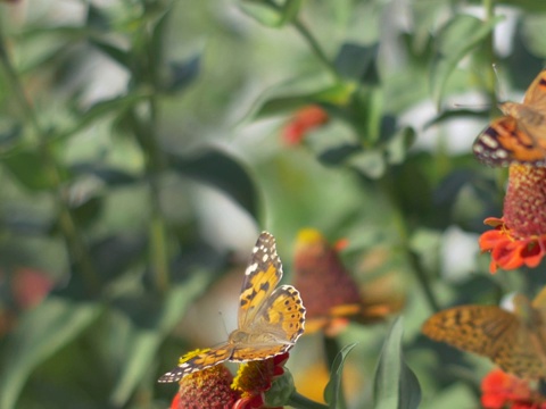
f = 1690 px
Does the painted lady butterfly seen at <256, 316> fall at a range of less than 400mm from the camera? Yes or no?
No.
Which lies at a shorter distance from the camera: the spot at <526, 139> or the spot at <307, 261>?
spot at <526, 139>
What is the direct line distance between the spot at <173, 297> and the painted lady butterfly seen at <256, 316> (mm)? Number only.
199
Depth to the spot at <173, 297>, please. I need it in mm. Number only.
726
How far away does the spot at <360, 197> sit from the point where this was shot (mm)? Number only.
760
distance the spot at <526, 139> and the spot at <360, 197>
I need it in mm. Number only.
264
